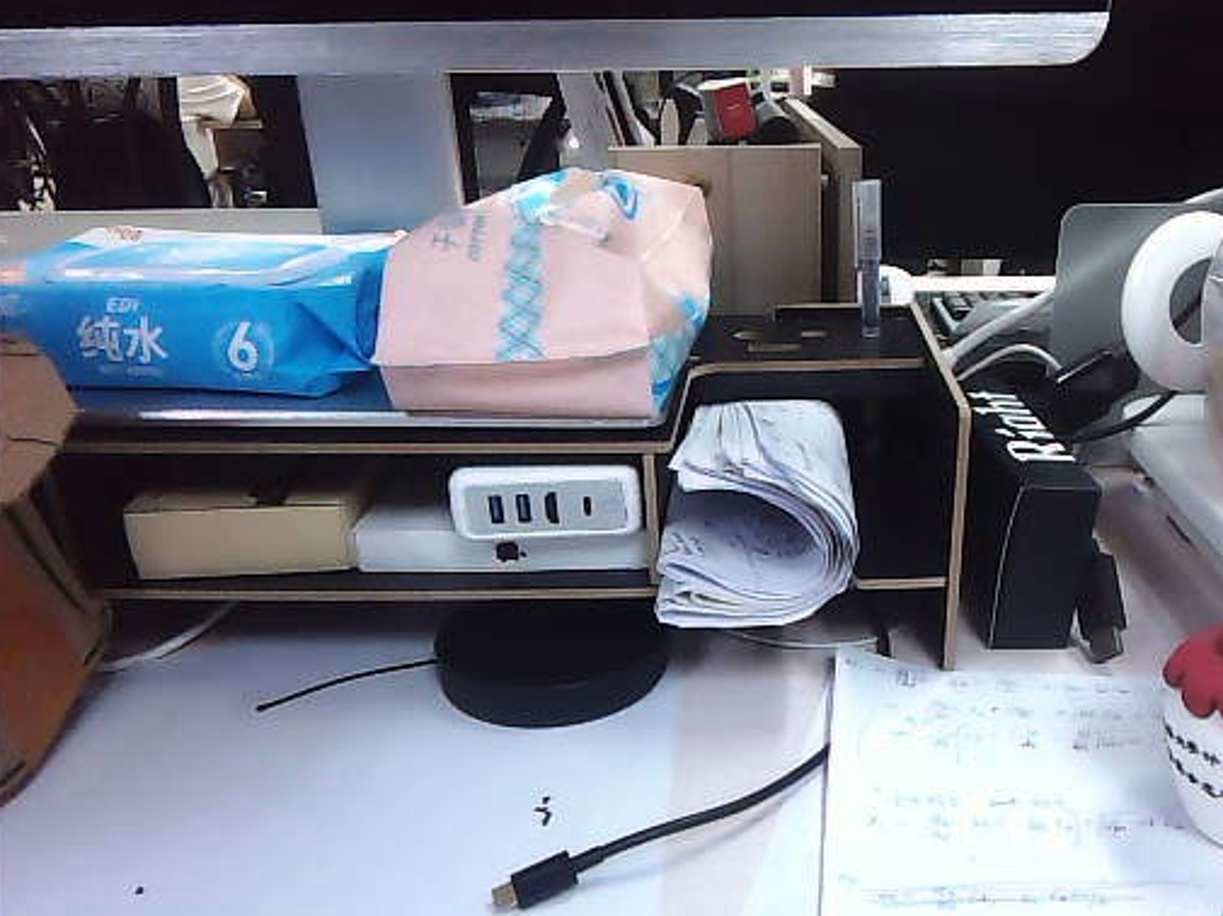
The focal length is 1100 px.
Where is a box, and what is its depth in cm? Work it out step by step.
Location: (286, 522)
Edge pixels: (244, 482), (249, 571)
Span in the image = √((249 − 244)² + (571 − 482)²) = 89 px
Actual span ≈ 3.9 cm
Distance from the camera = focal length × actual span ÷ span in the image = 1100 × 3.9 ÷ 89 = 48.2 cm
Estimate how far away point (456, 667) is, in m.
0.46
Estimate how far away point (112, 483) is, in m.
0.47
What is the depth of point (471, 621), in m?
0.49
